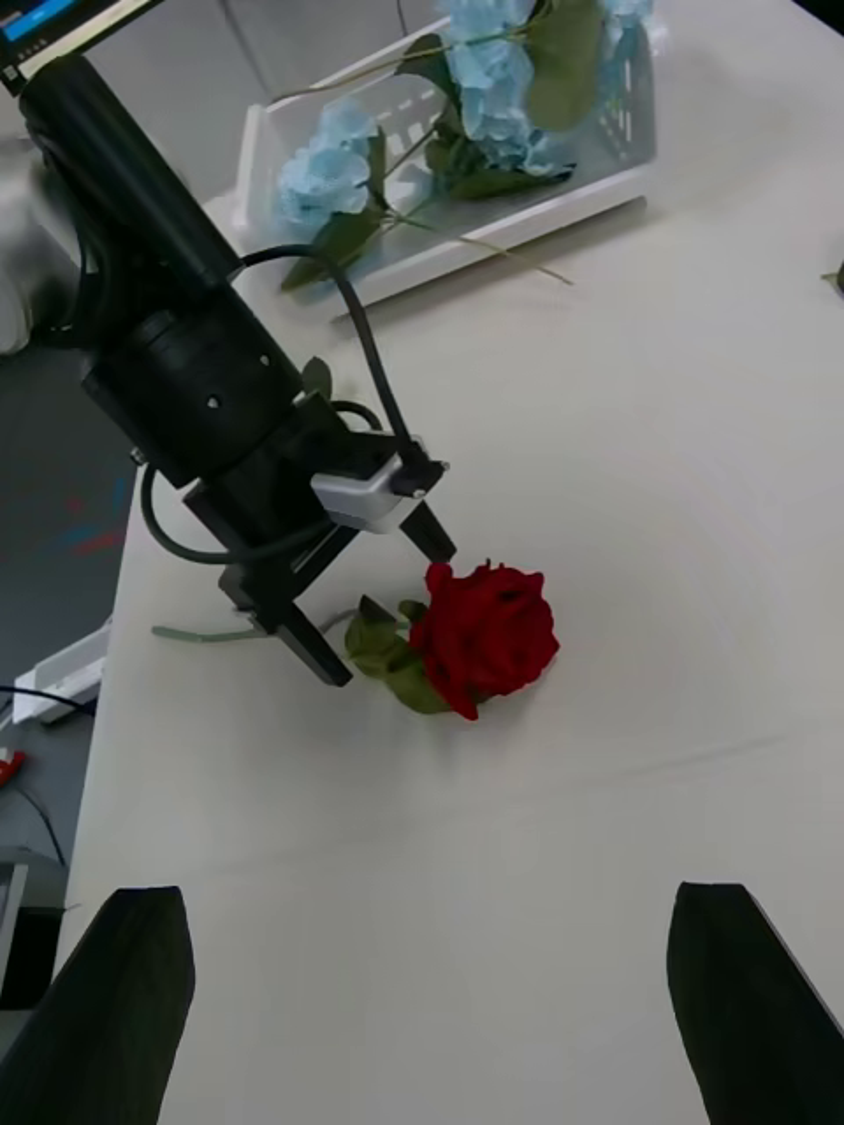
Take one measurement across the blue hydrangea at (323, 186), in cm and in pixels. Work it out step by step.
True size ≈ 11.7 cm
Endpoints: (290, 234), (372, 120)
Apparent size = √((372 − 290)² + (234 − 120)²) = 140 px
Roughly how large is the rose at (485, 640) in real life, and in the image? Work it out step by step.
True size ≈ 8.1 cm
Endpoints: (410, 643), (554, 639)
Apparent size = √((554 − 410)² + (643 − 639)²) = 144 px
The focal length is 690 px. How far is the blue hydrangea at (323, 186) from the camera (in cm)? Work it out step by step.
Distance = focal length × true size / apparent size = 690 × 11.7 / 140 = 57.7 cm
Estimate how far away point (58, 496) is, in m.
2.166
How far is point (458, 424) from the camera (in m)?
0.527
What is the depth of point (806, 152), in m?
0.549
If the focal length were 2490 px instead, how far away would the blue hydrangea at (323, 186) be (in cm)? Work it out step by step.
Distance = focal length × true size / apparent size = 2490 × 11.7 / 140 = 208.1 cm
